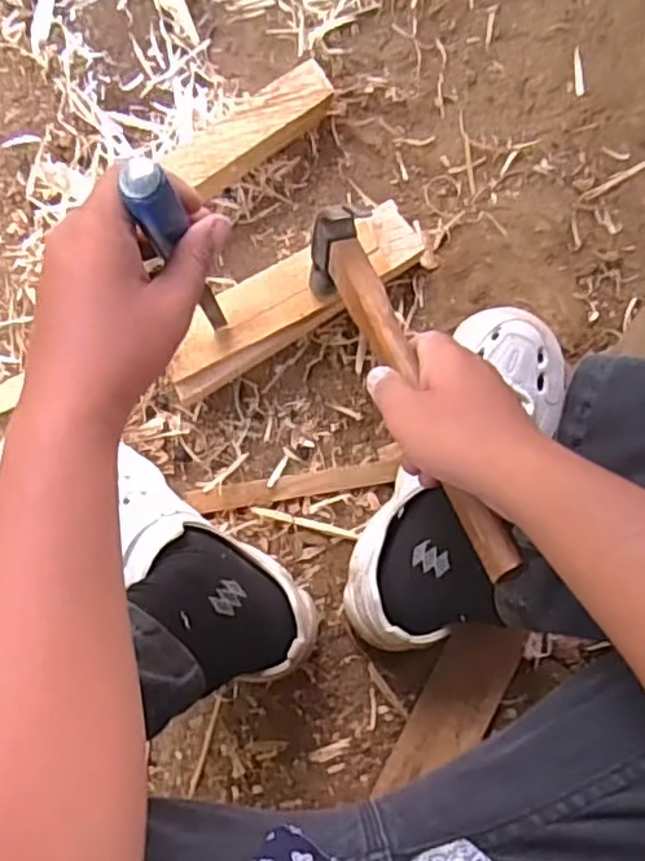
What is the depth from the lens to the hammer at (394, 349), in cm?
46.4
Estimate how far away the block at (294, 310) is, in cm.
59.0
